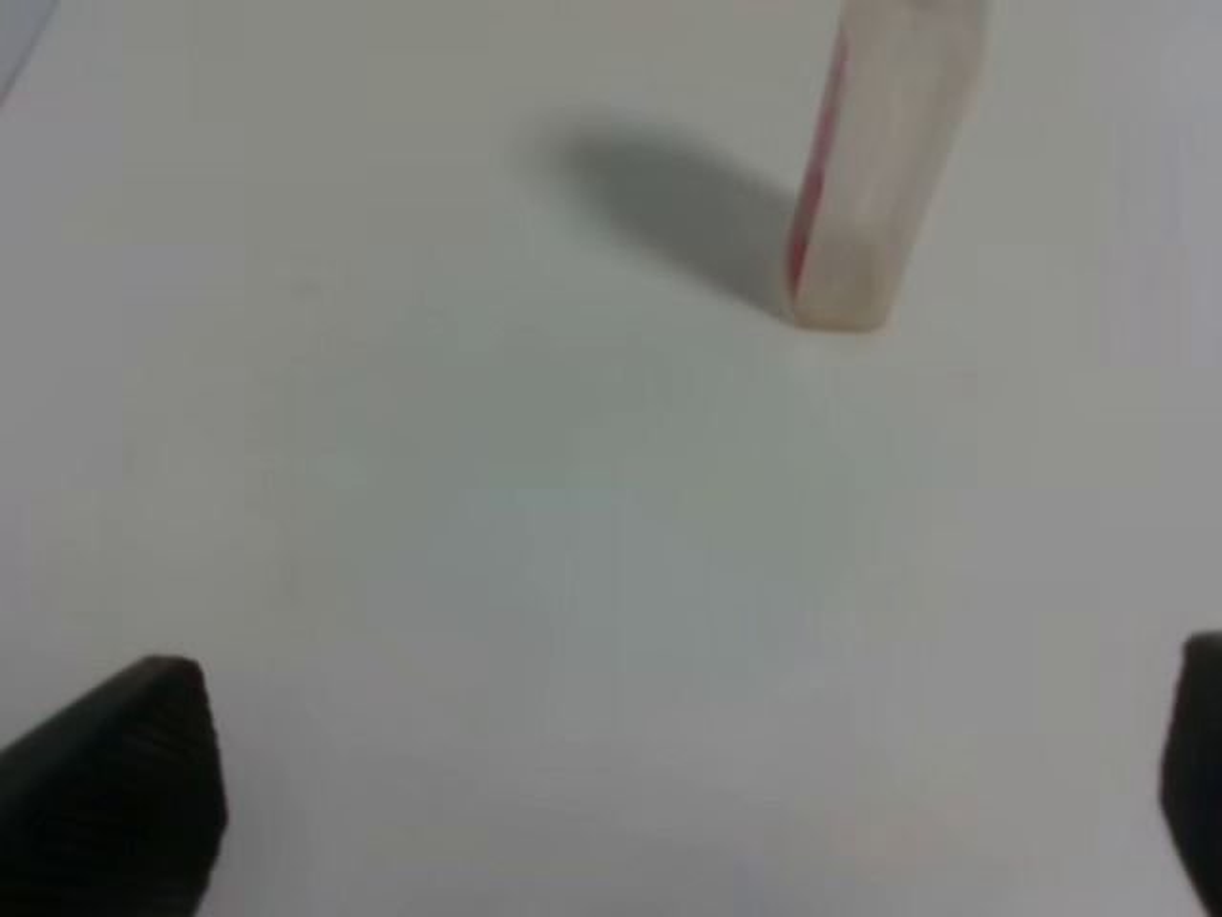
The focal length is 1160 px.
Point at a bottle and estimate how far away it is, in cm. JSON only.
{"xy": [905, 62], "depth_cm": 33.6}
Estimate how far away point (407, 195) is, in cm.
47.4
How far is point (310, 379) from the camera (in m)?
0.41
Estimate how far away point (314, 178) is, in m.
0.48
